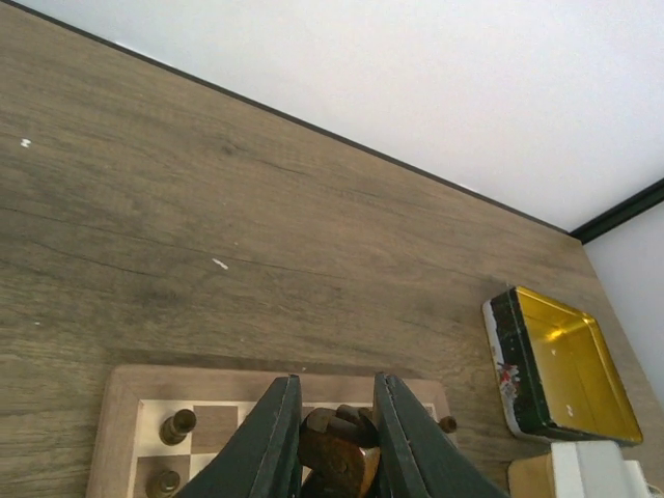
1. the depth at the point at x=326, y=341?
approximately 38.0 cm
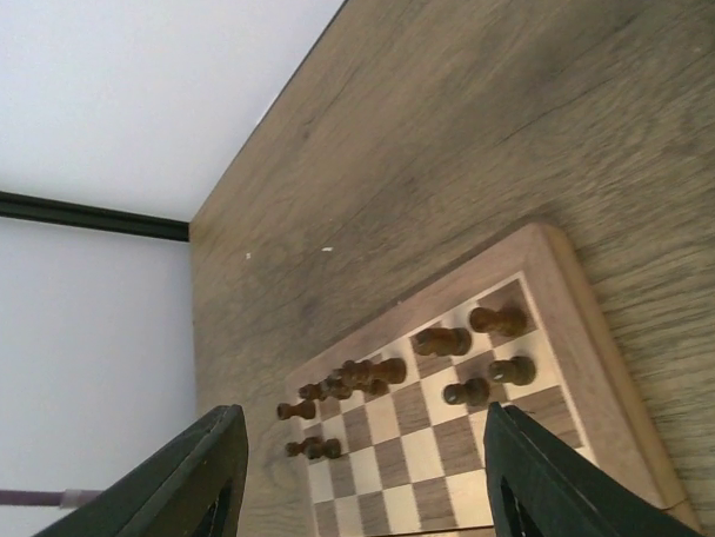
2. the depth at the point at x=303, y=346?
approximately 46.6 cm
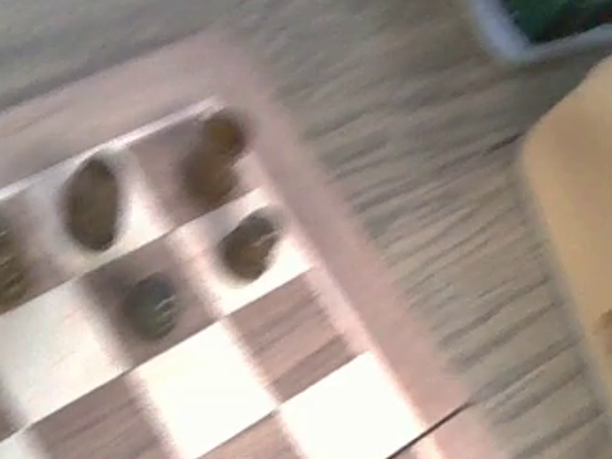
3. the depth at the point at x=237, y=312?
approximately 21.1 cm
